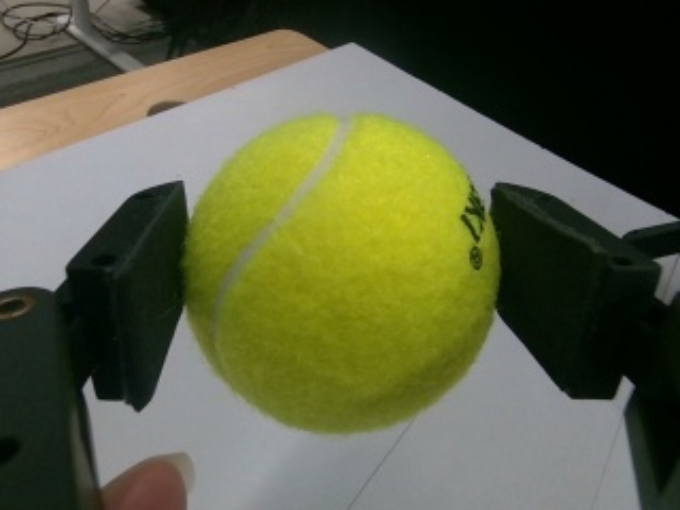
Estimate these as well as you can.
Input: Give me the range from the camera to the spot at pixel (649, 440).
Output: About 7.4 centimetres from the camera.
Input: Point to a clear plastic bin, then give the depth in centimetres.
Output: I'd need a view that shows the clear plastic bin, and this one doesn't.
Input: Could you work out the distance between the ball at (341, 273) and the spot at pixel (606, 423)?
Output: About 26.4 centimetres.
Input: Not the pixel distance, the real one: how far is the spot at pixel (122, 41) from the white tabletop at (5, 213)?
Output: Approximately 180.2 centimetres.
